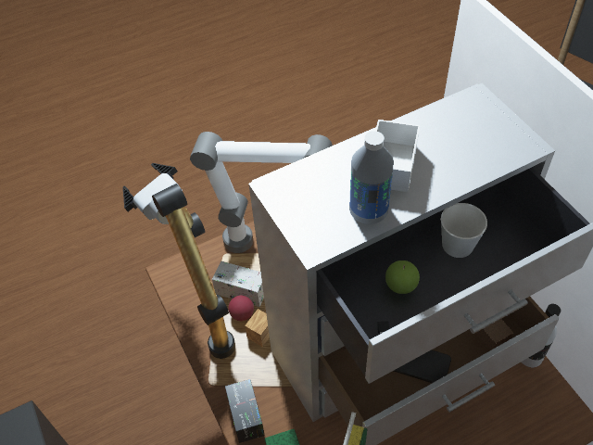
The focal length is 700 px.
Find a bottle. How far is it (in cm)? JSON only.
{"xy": [371, 180], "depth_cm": 111.6}
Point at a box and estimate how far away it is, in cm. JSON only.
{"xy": [245, 411], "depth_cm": 161.8}
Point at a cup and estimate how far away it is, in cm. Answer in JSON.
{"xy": [461, 226], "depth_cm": 136.4}
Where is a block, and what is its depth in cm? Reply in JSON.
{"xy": [258, 328], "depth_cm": 175.8}
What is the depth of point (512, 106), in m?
1.795
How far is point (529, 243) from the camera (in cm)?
136.1
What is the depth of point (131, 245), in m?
2.916
